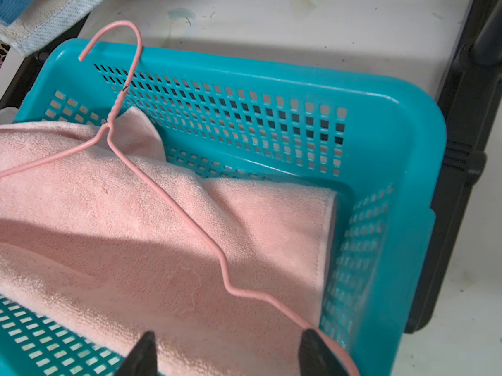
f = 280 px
What translation of the gripper, in its own frame, lands the fingertips on the basket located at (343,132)? Give it in meters.
0.077 m to the right, 0.033 m up and 0.122 m forward, relative to the hand.
Do you know how far the fingertips are from the pink towel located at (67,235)? Give it in meters.
That's about 0.223 m.
